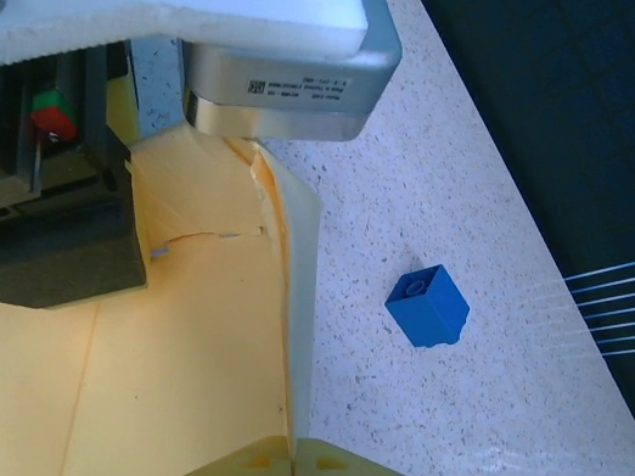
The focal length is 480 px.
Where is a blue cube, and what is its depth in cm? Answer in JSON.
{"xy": [426, 306], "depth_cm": 28.7}
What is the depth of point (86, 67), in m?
0.10
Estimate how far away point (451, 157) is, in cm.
41.0
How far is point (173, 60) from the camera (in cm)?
24.0
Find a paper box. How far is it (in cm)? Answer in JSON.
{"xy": [201, 354], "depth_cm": 13.3}
